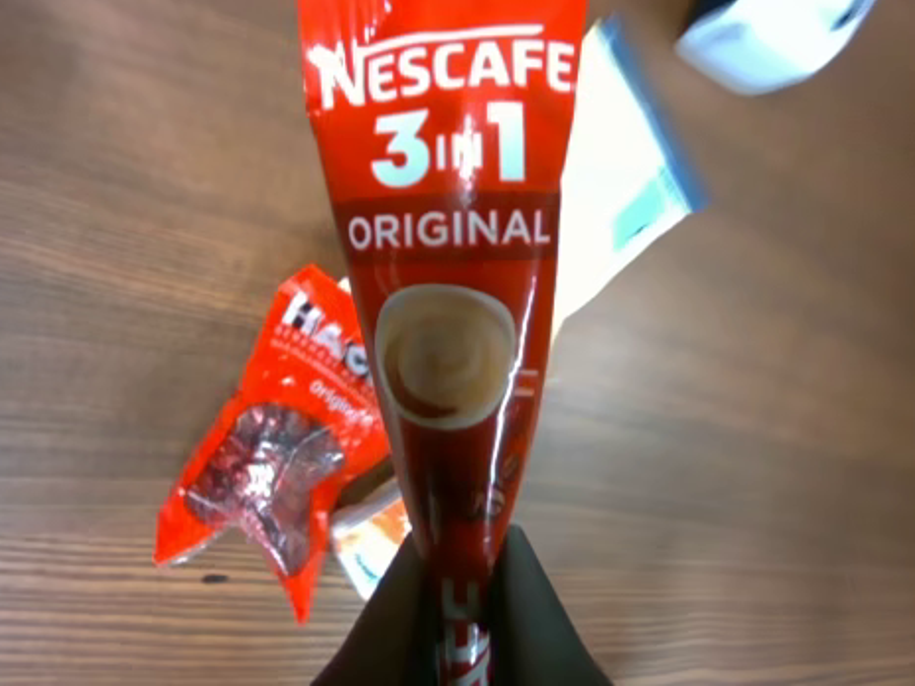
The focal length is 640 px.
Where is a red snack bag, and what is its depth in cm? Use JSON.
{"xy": [294, 440], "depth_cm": 30.0}
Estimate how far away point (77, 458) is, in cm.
29.9
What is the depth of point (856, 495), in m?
0.622
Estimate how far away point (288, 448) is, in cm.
29.9
